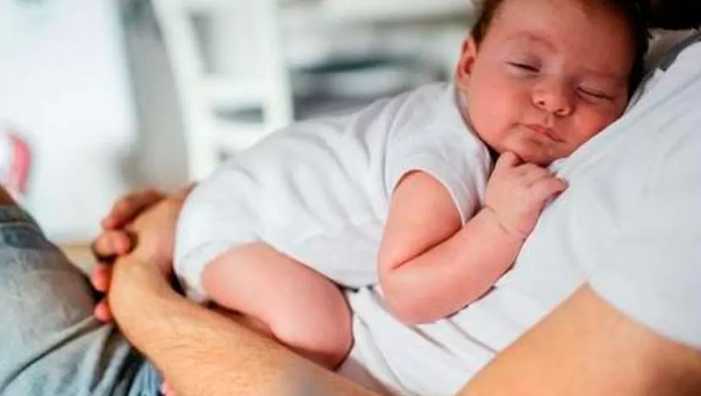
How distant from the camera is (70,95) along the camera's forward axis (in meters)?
2.86

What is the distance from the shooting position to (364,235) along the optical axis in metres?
0.78

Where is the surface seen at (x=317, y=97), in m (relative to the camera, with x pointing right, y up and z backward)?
(-0.09, 0.28, -2.86)

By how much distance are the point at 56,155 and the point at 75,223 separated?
0.20 m

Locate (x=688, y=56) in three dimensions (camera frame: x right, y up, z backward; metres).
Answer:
(0.22, 0.09, -0.66)

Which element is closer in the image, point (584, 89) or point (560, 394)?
point (560, 394)

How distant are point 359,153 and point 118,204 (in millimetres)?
314

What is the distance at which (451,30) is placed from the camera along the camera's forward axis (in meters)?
2.94

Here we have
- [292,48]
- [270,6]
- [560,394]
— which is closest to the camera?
[560,394]

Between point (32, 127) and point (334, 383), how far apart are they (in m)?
2.38

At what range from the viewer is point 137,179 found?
121 inches

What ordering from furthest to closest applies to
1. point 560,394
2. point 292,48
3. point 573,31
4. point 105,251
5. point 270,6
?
point 292,48 → point 270,6 → point 105,251 → point 573,31 → point 560,394

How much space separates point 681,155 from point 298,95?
2370 millimetres

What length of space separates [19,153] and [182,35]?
577mm

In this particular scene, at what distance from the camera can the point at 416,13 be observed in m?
2.80

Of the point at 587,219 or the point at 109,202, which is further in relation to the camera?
the point at 109,202

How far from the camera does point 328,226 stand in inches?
31.4

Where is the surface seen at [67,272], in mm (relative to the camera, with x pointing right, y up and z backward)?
(-240, -63, -897)

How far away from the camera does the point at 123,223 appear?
102cm

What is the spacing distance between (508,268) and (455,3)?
2.09 m

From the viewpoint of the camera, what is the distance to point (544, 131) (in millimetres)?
718

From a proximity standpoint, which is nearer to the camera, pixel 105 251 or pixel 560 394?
pixel 560 394

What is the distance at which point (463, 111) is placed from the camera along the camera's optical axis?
78 cm
